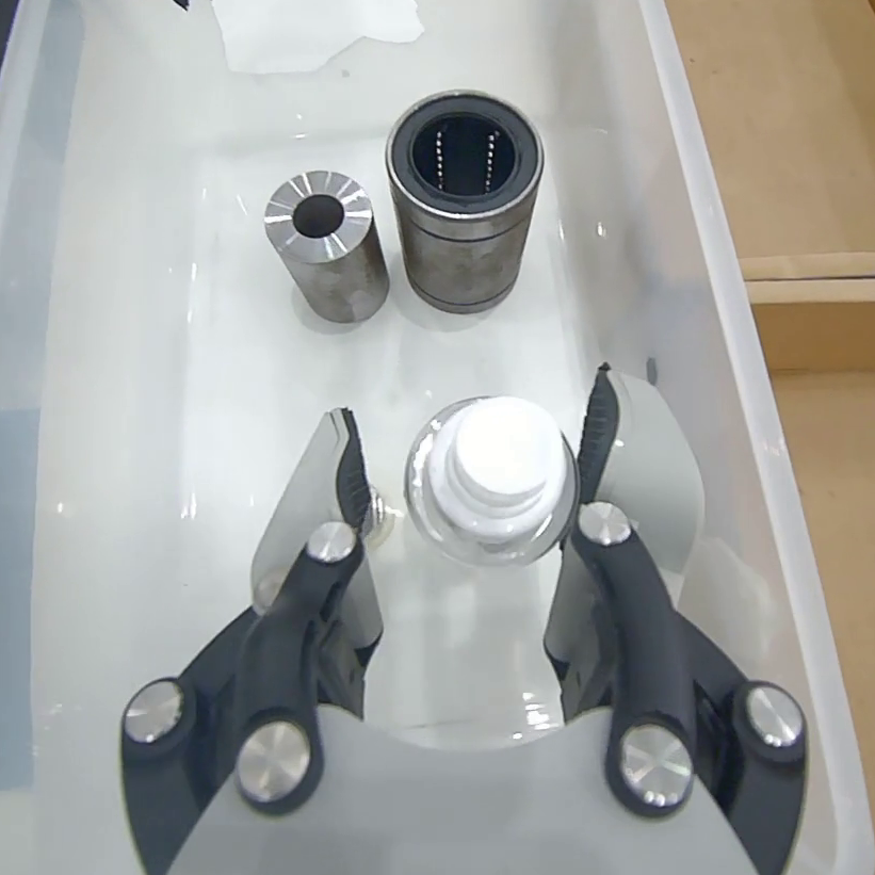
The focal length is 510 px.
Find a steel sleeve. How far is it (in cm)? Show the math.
Pixel: (327, 249)
Opposite edges: (294, 177), (374, 312)
Apparent size = √((374 - 294)² + (312 - 177)²) = 157 px
True size ≈ 5.9 cm
Distance from the camera = focal length × true size / apparent size = 510 × 5.9 / 157 = 19.2 cm
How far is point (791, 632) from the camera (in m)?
0.108
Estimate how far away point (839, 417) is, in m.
0.217
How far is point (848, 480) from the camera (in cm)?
21.1
